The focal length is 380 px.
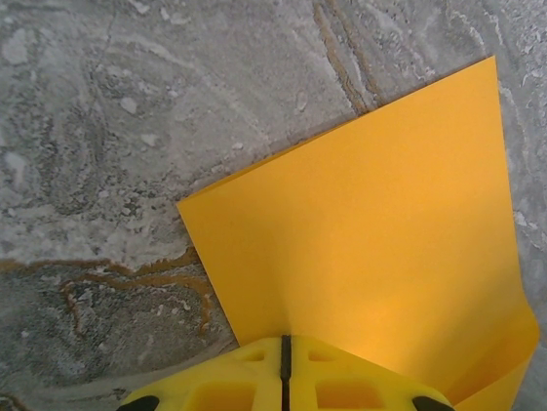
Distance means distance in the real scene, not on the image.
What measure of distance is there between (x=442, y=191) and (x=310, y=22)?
5.8 centimetres

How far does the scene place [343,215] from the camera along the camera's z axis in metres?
0.093

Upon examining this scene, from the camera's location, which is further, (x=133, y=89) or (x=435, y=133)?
(x=435, y=133)

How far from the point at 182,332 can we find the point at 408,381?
0.151 ft

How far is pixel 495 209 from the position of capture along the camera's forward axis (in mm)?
117

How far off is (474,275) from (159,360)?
9.6 cm

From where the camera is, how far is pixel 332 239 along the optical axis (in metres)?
0.093

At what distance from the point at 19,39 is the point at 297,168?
0.055m

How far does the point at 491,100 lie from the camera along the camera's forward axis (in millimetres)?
108

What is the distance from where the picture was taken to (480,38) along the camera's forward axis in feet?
0.336

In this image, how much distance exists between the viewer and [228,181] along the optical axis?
0.080m

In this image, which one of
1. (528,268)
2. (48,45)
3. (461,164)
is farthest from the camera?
(528,268)

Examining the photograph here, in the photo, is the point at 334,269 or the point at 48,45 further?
the point at 334,269

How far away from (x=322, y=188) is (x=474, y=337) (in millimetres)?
81

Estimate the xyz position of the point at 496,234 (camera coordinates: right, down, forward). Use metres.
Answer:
(0.071, 0.009, 0.120)

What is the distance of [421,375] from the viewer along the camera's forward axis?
0.382 feet

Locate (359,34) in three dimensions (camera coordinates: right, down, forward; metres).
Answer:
(0.019, -0.039, 0.087)

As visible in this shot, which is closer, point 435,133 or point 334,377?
point 334,377

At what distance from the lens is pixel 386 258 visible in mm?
102

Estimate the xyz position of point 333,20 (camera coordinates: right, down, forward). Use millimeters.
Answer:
(13, -40, 84)

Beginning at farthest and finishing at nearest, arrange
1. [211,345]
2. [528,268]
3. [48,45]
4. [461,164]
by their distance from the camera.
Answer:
[528,268] → [461,164] → [211,345] → [48,45]

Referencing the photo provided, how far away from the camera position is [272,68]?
80mm

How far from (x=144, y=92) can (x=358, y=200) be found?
5.4cm
